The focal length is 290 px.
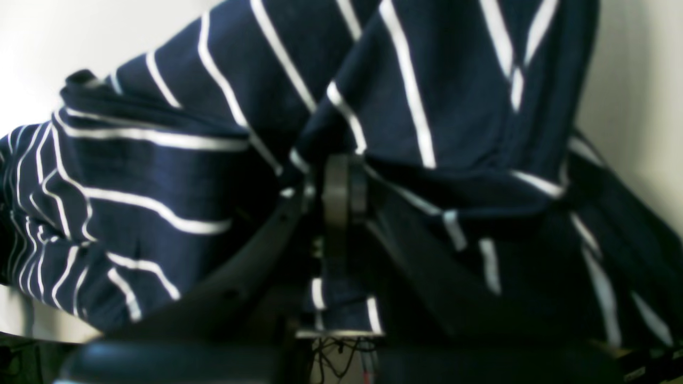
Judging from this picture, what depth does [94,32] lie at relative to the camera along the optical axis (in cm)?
21.4

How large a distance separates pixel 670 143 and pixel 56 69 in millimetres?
374

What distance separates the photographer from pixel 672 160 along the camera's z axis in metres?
0.10

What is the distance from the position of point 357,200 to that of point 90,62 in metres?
0.25

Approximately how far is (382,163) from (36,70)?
315mm

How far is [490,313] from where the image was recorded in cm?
5.3

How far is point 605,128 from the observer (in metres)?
0.10

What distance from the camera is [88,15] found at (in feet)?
0.71

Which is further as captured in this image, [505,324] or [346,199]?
[346,199]

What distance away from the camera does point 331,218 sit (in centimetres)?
9.3

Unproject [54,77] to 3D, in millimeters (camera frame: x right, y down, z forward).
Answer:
(-231, -93, 231)

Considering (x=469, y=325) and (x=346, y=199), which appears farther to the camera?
(x=346, y=199)

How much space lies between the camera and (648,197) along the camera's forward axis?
0.320ft

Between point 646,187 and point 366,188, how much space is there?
0.10 m

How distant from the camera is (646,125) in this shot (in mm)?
100

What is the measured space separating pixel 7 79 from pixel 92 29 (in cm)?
12.5

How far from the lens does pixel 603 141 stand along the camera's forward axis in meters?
0.10

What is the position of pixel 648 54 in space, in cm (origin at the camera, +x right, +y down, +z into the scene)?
(10.6, -4.8, 9.9)

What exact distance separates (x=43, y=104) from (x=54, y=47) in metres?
0.05

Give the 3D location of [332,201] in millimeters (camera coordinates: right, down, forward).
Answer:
(-3, 3, 92)
